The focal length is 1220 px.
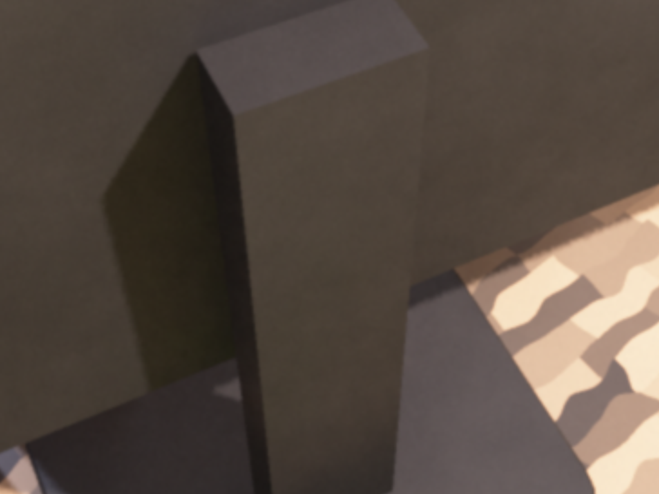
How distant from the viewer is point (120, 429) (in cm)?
55.1

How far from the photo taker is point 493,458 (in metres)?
0.541

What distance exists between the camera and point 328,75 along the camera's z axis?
308 mm

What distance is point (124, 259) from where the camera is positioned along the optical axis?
1.211 feet

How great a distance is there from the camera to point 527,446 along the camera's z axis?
545 mm
